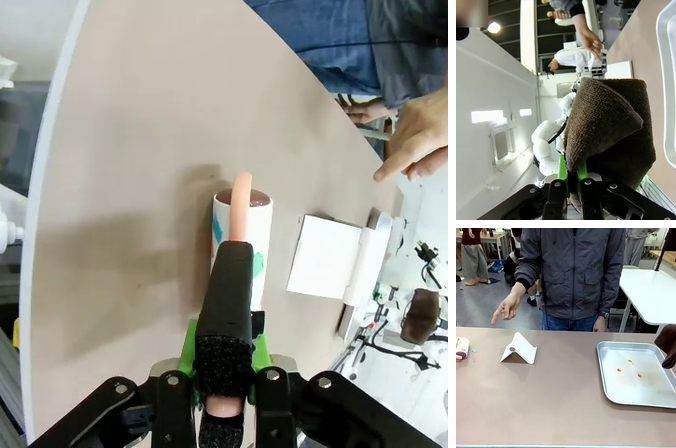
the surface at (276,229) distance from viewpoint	36.8cm.
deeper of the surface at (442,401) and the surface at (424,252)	The surface at (442,401).
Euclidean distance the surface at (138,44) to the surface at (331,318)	70.2cm.
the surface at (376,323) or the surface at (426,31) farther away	The surface at (376,323).
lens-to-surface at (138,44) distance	17.2cm.
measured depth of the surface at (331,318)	72.5cm.
